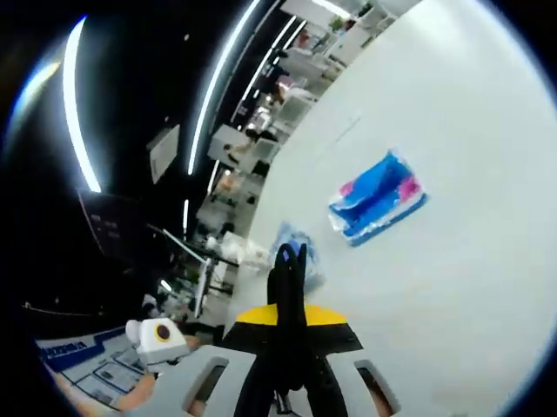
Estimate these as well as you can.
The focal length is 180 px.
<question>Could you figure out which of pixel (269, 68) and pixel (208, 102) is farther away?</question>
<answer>pixel (208, 102)</answer>
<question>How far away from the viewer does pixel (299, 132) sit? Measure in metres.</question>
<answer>about 0.88 m</answer>
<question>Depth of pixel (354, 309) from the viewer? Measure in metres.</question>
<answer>about 0.19 m</answer>
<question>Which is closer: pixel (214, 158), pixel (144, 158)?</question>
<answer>pixel (144, 158)</answer>
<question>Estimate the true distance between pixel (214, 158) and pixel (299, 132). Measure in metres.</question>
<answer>about 4.38 m</answer>
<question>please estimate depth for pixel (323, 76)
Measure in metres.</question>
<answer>about 2.03 m</answer>
